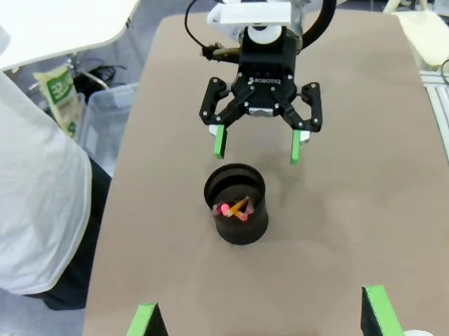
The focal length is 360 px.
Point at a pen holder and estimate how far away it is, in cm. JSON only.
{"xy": [231, 184], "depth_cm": 52.9}
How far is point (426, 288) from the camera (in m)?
0.496
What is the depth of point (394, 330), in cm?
11.5
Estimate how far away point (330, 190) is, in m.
0.582
